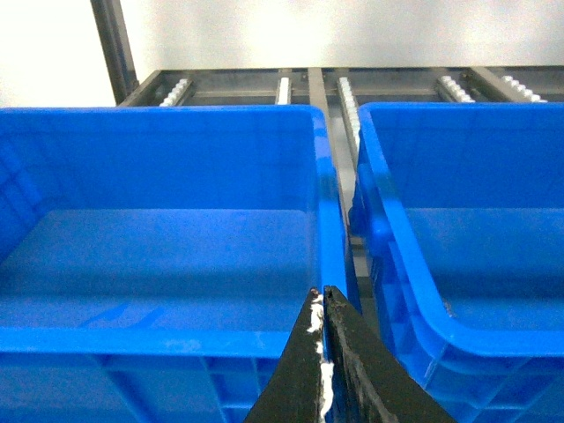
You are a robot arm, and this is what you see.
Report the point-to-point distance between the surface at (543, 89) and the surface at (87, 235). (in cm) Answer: 122.2 cm
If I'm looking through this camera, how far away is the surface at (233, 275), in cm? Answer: 43.9 cm
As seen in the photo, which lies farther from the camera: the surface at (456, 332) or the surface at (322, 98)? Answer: the surface at (322, 98)
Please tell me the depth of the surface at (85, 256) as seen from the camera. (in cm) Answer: 46.4 cm
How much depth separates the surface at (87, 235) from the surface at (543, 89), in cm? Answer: 53.6 cm
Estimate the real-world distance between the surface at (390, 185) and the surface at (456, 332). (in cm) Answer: 14.3 cm
